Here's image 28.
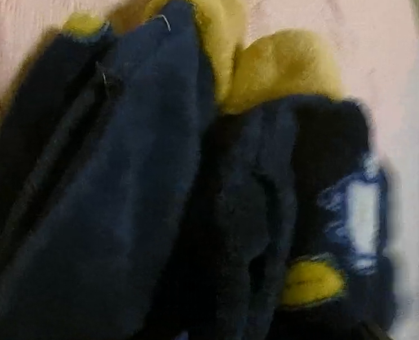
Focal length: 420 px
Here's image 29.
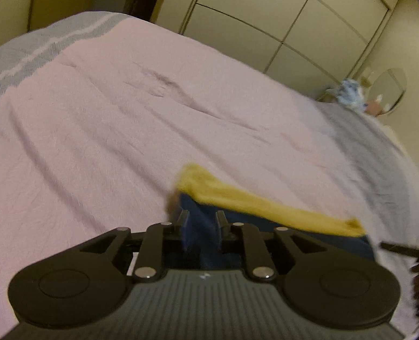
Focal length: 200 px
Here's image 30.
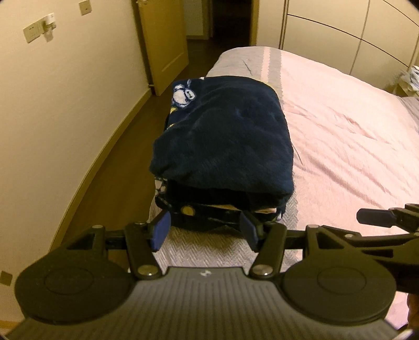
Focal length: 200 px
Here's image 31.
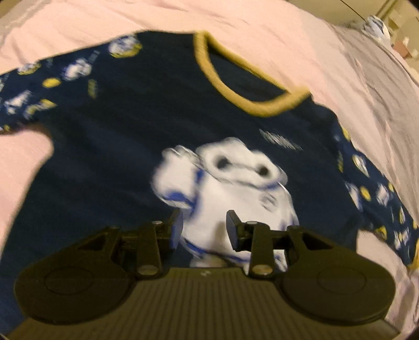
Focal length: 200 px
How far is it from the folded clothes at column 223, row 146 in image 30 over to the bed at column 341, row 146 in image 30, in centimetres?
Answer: 55.6 centimetres
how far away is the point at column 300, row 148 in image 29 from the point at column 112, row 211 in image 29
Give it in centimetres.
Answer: 47.2 centimetres
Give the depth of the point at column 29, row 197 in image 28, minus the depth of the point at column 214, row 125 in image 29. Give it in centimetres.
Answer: -27.6 centimetres
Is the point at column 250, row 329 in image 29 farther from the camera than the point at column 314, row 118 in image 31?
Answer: No
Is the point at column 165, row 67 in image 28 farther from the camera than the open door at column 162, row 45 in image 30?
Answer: No
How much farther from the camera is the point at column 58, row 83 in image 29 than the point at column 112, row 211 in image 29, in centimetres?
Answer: 8.7 centimetres
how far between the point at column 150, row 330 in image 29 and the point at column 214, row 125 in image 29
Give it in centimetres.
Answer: 38.3 centimetres
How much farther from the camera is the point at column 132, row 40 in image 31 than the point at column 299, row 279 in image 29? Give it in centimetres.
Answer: 18.0 centimetres
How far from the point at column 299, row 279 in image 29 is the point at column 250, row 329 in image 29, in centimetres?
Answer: 2.6 centimetres
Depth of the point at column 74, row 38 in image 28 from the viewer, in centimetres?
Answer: 14.7 centimetres
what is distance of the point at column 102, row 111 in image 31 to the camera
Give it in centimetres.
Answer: 18.5 centimetres
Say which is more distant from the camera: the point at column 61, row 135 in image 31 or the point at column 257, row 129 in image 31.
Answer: The point at column 257, row 129 in image 31
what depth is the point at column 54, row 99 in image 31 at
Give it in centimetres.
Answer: 18.3 centimetres
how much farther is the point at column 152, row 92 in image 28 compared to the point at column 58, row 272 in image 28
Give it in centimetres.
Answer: 2.7 centimetres
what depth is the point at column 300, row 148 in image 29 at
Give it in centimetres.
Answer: 50.0 centimetres
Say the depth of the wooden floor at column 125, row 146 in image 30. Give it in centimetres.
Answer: 136.3 centimetres
